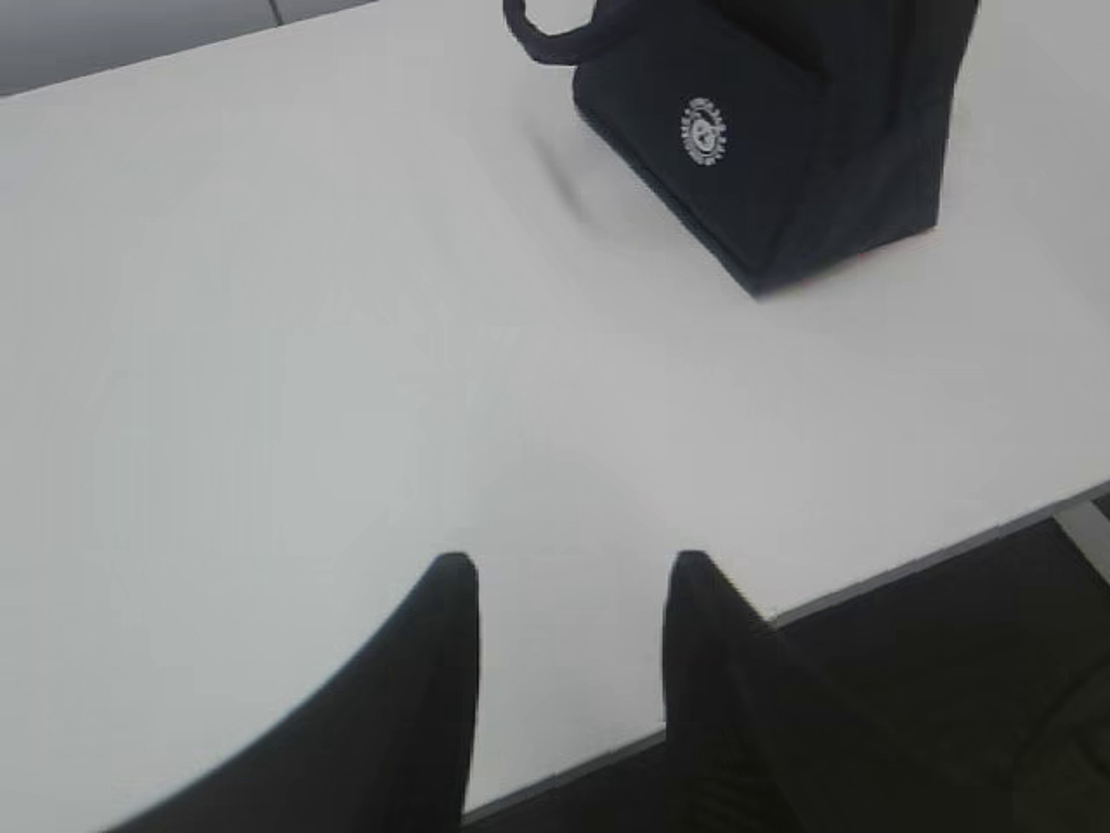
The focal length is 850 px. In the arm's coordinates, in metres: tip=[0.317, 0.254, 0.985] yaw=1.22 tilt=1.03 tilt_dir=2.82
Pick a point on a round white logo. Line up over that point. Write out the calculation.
Round white logo: pixel (706, 132)
Going straight down, the gripper lands: below the picture
Offset right in the picture ≈ 0.066 m
Offset up in the picture ≈ 0.333 m
Picture right, in the arm's axes = (cos(yaw), sin(yaw)) = (cos(1.22), sin(1.22)) = (0.344, 0.939)
Picture up, in the arm's axes = (-sin(yaw), cos(yaw)) = (-0.939, 0.344)
Move = offset right × picture right + offset up × picture up = 0.066 × (0.344, 0.939) + 0.333 × (-0.939, 0.344) = (-0.290, 0.177) m
Goal = tip + move = (0.317, 0.254) + (-0.290, 0.177) = (0.027, 0.431) m
Distance to move = √((-0.290)² + 0.177²) = 0.340 m
Lined up to begin with (within 0.02 m)? 0.340 ≥ 0.02, so no
